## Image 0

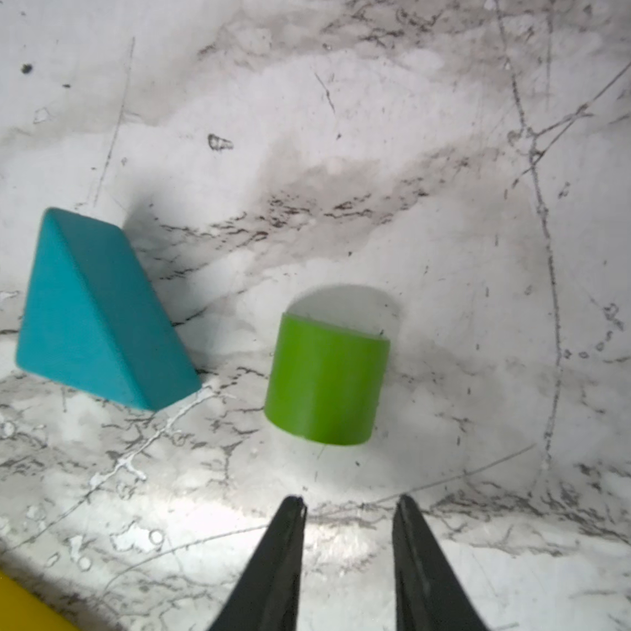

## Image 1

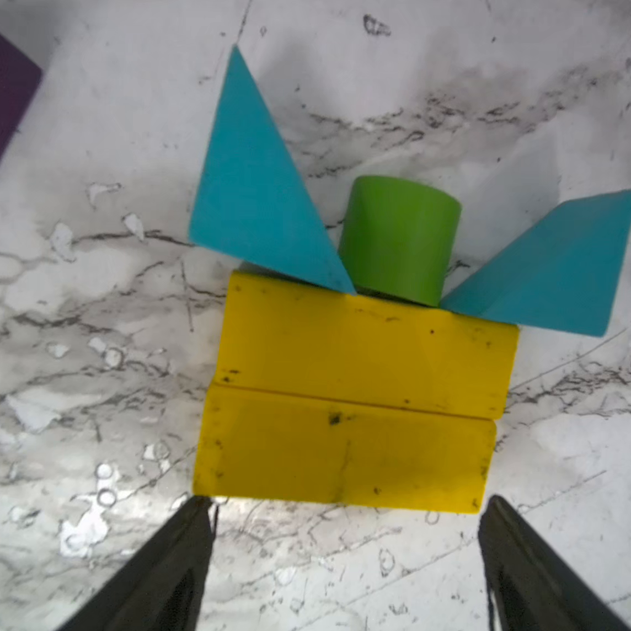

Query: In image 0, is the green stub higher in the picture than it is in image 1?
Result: no
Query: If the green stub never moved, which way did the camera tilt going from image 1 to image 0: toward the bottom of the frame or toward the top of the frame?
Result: toward the top of the frame
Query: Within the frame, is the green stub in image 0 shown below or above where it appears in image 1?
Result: below
